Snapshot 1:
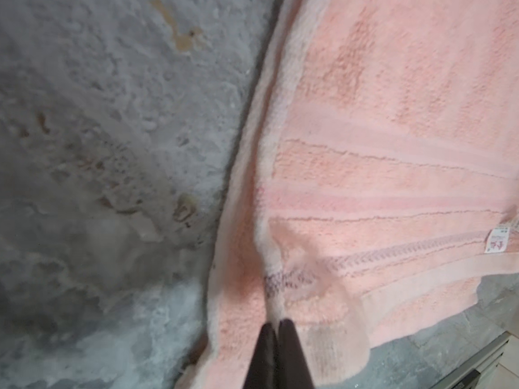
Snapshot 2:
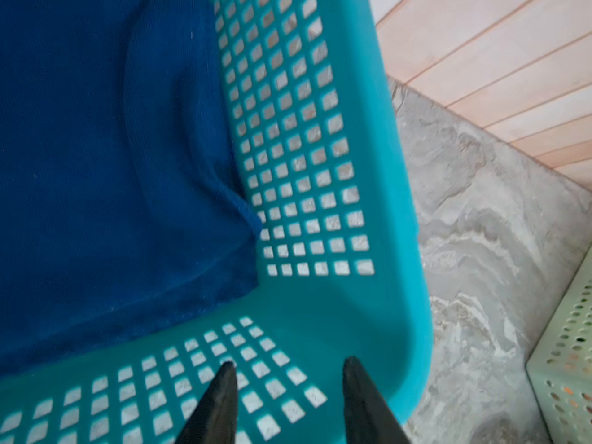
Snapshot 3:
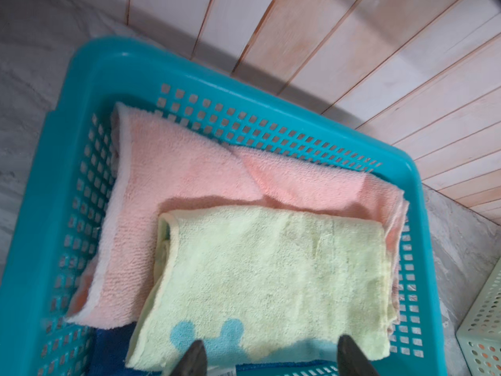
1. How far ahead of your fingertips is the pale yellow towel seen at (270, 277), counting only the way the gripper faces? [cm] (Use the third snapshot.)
13.6
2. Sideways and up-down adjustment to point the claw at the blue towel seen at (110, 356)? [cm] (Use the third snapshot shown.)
11.7 left, 9.7 down
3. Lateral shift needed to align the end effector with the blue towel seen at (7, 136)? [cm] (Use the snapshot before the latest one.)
13.1 left
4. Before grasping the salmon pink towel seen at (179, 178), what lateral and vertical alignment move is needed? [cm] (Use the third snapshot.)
6.5 left, 1.3 up
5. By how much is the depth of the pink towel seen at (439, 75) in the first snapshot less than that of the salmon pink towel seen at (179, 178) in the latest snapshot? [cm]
6.2
